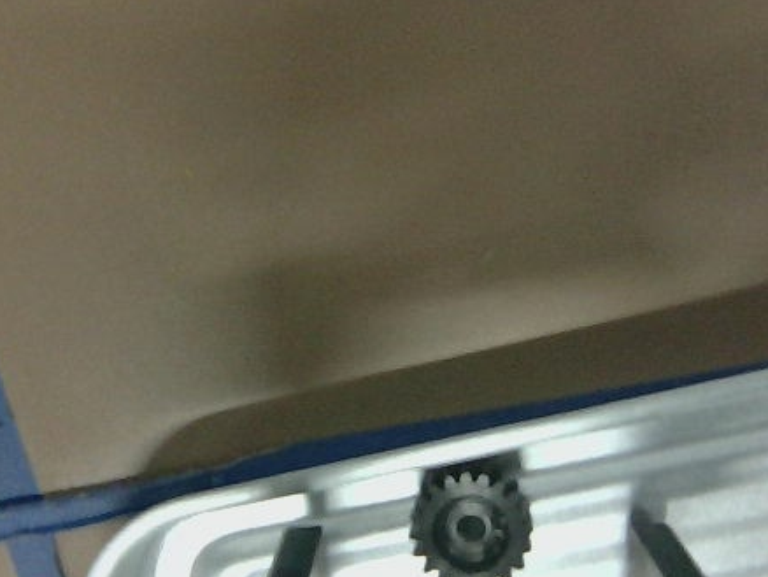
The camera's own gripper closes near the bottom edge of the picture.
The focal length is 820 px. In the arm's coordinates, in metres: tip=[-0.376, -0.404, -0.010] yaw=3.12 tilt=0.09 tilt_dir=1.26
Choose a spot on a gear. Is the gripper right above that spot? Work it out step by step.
Gear: pixel (470, 521)
Where the gripper would land: (473, 569)
Gap right in the image ≈ -0.001 m
Gap up in the image ≈ 0.016 m
Image right, in the arm's axes = (cos(yaw), sin(yaw)) = (cos(3.12), sin(3.12)) = (-1.000, 0.022)
Image up, in the arm's axes = (-sin(yaw), cos(yaw)) = (-0.022, -1.000)
Move = gap right × image right + gap up × image up = -0.001 × (-1.000, 0.022) + 0.016 × (-0.022, -1.000) = (0.001, -0.016) m
Goal = tip + move = (-0.376, -0.404) + (0.001, -0.016) = (-0.375, -0.420) m
Distance to move = √(0.001² + (-0.016)²) = 0.016 m
Lined up (within 0.02 m)? 0.016 < 0.02, so yes
